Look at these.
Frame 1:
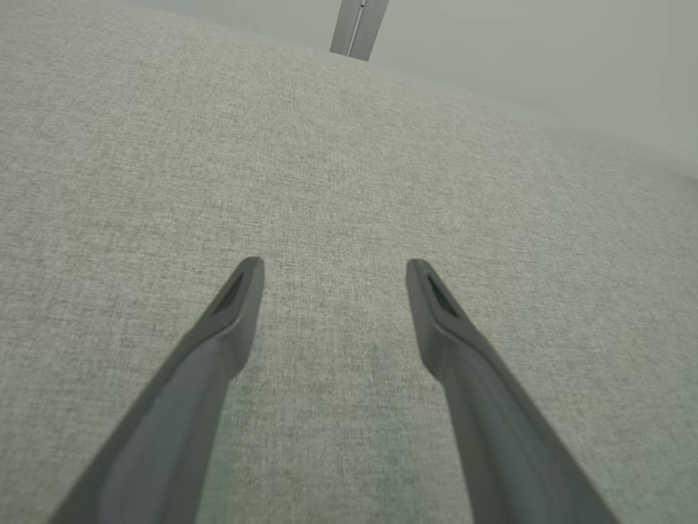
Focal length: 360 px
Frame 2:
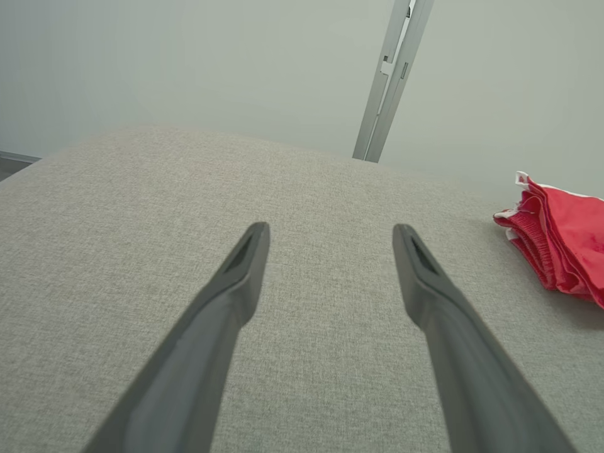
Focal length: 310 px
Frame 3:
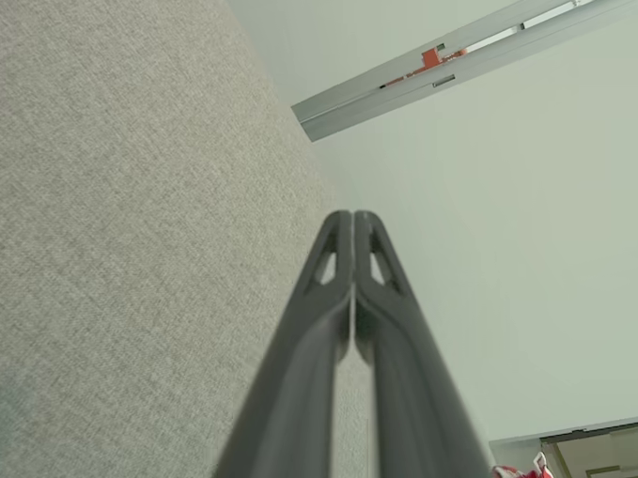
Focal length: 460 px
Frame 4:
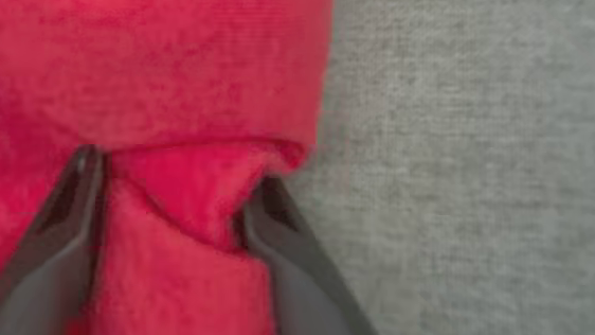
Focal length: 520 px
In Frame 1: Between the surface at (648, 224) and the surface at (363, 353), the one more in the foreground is the surface at (363, 353).
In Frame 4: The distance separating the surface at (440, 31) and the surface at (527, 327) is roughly 5 cm.
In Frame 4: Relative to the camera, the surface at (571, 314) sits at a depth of 9 cm.
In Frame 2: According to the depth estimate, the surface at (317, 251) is 28 cm from the camera.
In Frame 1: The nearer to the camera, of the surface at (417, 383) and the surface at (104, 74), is the surface at (417, 383).
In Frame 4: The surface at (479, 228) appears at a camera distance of 9 cm.
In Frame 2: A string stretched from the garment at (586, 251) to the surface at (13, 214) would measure 51 cm.
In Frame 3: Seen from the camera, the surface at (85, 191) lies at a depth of 19 cm.
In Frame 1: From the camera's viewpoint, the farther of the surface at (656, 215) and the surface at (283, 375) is the surface at (656, 215).
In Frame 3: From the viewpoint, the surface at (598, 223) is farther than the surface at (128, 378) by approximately 58 cm.
